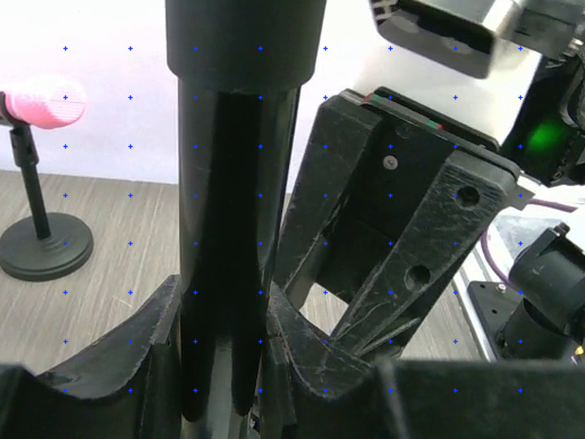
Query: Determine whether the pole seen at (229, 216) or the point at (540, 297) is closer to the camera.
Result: the pole seen at (229, 216)
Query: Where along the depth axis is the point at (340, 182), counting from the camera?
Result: 18.8 centimetres
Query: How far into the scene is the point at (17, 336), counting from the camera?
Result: 46.2 centimetres
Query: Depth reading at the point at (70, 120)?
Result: 38.4 centimetres
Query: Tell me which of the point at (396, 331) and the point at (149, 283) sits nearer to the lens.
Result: the point at (396, 331)
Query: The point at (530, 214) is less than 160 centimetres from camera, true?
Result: yes
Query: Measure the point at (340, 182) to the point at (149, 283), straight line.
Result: 41.4 centimetres
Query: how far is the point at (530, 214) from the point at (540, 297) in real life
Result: 28.7 centimetres
